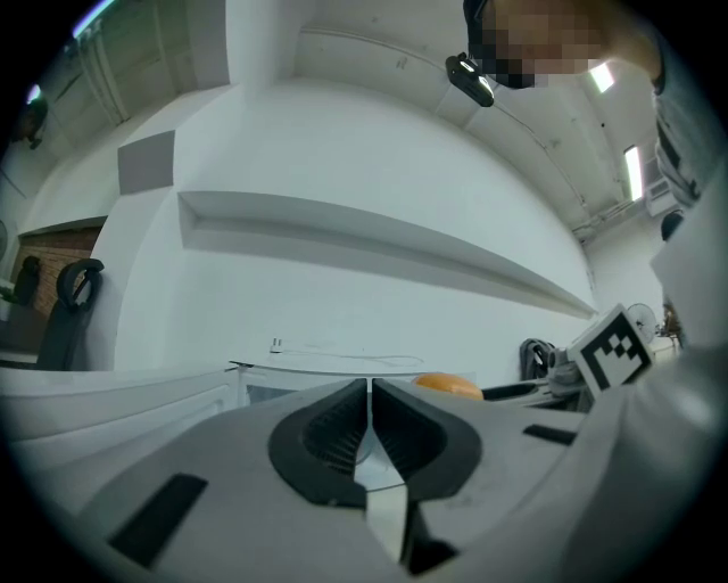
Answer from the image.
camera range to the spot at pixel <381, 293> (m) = 0.649
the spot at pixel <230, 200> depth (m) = 0.464
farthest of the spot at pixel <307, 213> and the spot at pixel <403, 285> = spot at pixel <403, 285>
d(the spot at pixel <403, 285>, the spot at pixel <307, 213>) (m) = 0.451
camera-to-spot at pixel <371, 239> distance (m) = 0.694
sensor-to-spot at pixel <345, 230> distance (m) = 0.644
